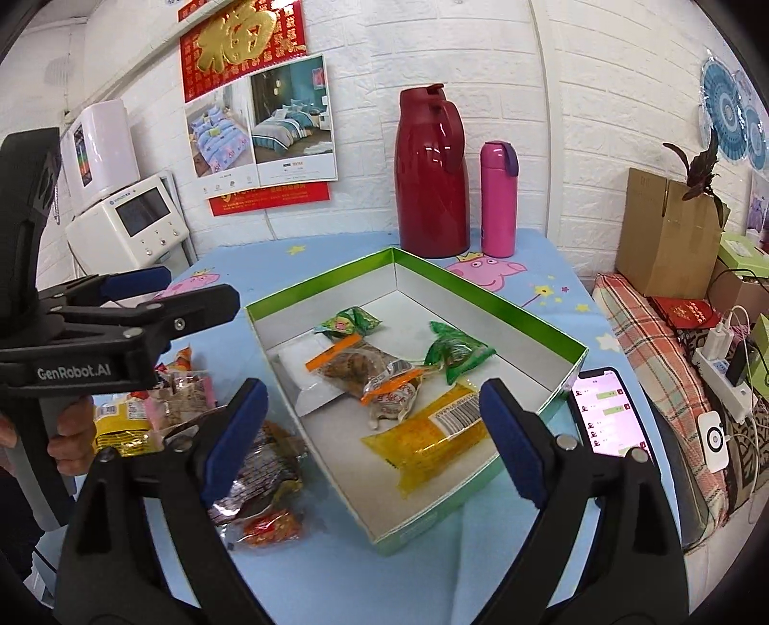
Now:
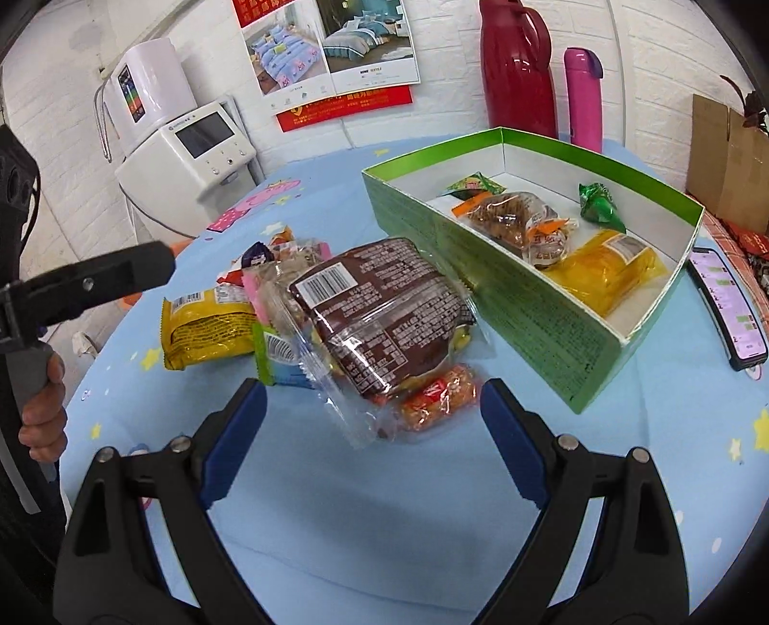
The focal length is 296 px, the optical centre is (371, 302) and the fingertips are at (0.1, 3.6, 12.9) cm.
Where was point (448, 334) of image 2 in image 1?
[269, 491]
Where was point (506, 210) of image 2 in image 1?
[352, 370]
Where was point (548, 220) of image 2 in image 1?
[397, 375]
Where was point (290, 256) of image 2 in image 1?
[176, 394]
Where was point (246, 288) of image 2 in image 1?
[149, 409]
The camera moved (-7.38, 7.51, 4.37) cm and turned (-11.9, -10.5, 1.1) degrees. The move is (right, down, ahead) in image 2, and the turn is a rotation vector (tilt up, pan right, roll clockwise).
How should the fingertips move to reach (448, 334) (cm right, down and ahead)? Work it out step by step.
In image 1: (269, 491)
Lens distortion: too large to triangulate
Depth by eye ≈ 14.9 cm
Right of the camera ≈ 4.0 cm
Down from the camera ≈ 1.7 cm
Offset = (right, down, depth) − fingertips = (4.0, 1.7, 14.9) − (0.1, 3.6, 12.9) = (3.9, -1.9, 2.0) cm
Between the fingers? no
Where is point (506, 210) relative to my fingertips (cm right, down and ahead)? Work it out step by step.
In image 1: (352, 370)
Lens distortion: too large to triangulate
Depth by eye ≈ 20.3 cm
Right of the camera ≈ 10.4 cm
Down from the camera ≈ -7.0 cm
Offset = (right, down, depth) − fingertips = (10.4, -7.0, 20.3) − (0.1, 3.6, 12.9) = (10.3, -10.6, 7.4) cm
Between the fingers? no
